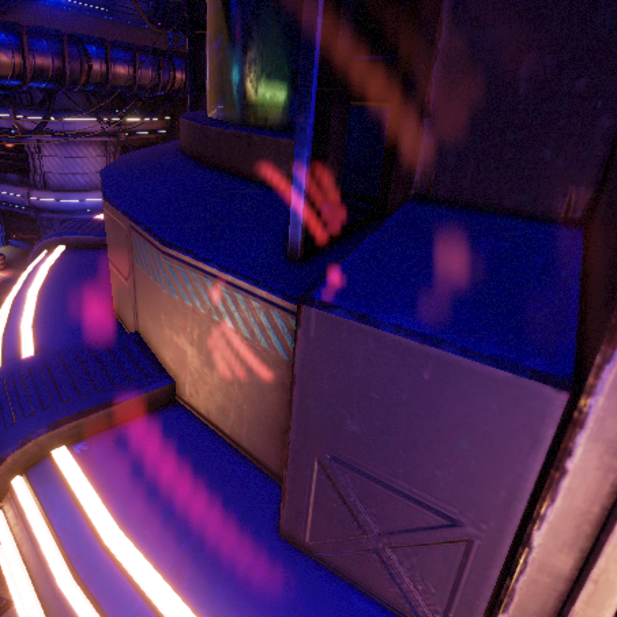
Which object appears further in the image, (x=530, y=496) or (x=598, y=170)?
(x=598, y=170)

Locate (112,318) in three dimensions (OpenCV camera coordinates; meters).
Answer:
(-1.09, 0.05, 2.31)

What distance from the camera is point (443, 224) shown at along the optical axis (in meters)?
1.18

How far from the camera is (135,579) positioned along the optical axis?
1.11m

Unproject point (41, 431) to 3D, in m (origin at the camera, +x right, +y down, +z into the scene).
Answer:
(-0.91, 0.41, 1.41)

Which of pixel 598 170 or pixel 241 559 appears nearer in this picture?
pixel 598 170

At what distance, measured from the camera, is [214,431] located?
1629 mm

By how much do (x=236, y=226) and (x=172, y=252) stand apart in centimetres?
25

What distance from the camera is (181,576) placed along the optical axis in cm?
114

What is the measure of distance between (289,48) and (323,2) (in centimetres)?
91

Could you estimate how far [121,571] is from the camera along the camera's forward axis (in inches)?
44.8

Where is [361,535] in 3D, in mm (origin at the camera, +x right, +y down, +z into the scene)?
(122, 550, 1108)

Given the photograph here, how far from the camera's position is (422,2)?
124 centimetres

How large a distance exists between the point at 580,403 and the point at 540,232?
53 centimetres

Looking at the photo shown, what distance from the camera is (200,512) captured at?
4.32 feet

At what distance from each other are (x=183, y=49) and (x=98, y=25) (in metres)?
4.98

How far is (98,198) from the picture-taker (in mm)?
25950

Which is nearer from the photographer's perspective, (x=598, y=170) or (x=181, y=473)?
(x=598, y=170)

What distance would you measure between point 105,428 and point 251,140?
1.32m

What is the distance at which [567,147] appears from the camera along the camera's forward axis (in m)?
1.09

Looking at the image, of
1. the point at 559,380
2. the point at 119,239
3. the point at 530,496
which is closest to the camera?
the point at 559,380

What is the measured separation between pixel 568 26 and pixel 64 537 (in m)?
1.83

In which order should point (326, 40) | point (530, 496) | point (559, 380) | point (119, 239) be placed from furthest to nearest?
point (119, 239) > point (326, 40) > point (530, 496) > point (559, 380)
